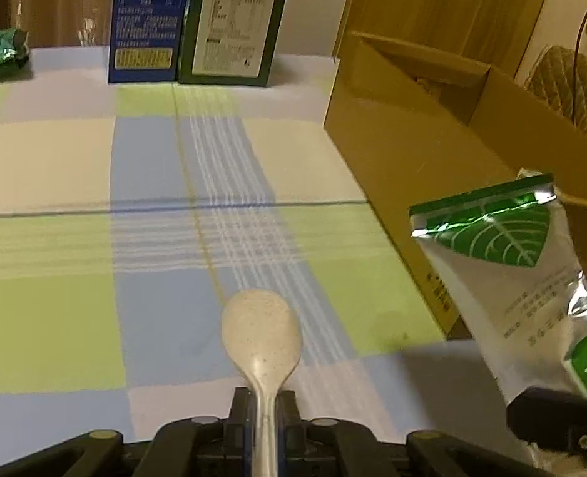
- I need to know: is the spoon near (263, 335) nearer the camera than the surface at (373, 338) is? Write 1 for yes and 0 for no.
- 1
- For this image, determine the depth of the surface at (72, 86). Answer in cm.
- Around 52.3 centimeters.
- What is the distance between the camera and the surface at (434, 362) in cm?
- Around 29.8 centimeters.
